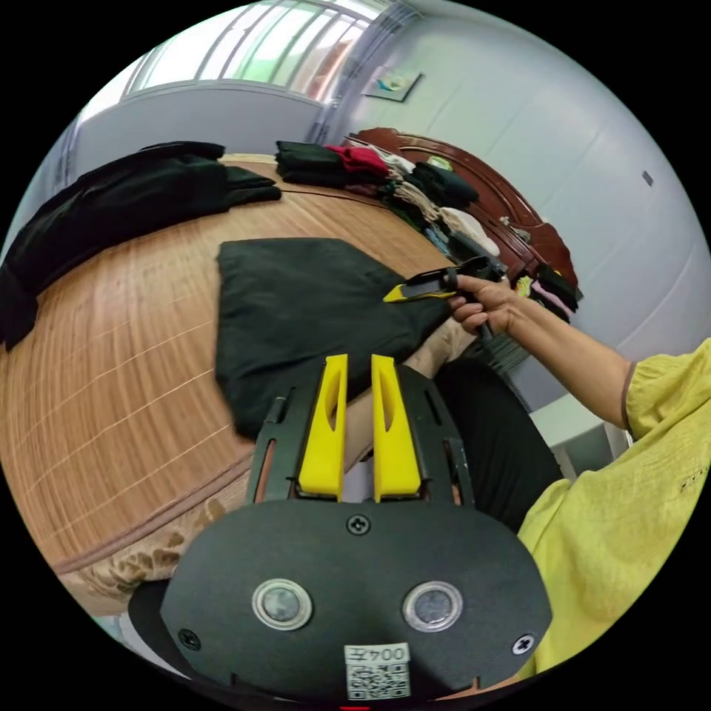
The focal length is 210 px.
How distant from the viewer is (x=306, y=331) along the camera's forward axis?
12.39 inches

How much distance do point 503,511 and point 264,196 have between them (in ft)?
3.638

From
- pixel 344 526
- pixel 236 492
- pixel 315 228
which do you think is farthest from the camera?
pixel 315 228

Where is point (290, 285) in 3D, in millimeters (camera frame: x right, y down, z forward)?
(-120, -138, 352)

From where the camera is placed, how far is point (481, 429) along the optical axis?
38.2cm

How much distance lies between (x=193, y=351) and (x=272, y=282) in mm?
178

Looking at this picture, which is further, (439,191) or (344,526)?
(439,191)

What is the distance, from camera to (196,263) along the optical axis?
336 mm

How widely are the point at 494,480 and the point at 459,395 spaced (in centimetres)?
20.0

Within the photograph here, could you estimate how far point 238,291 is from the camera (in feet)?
0.999

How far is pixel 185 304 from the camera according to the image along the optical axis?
284 mm

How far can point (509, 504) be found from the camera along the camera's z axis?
264 millimetres

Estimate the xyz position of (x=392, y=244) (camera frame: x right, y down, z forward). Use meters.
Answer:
(0.145, -0.488, 0.787)

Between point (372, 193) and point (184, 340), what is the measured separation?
62.92 inches

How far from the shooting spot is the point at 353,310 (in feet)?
1.208

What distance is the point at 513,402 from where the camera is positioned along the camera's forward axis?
1.279 feet

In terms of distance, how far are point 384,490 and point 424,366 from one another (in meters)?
0.429

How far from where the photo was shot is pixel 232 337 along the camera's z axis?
269 millimetres

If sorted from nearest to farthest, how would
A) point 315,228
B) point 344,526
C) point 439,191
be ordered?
point 344,526, point 315,228, point 439,191

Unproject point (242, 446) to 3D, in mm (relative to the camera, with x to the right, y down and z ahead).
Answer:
(-141, 104, 223)

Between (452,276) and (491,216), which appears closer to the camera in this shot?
(452,276)

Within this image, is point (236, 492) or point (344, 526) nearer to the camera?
point (344, 526)

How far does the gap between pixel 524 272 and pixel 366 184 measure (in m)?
1.319
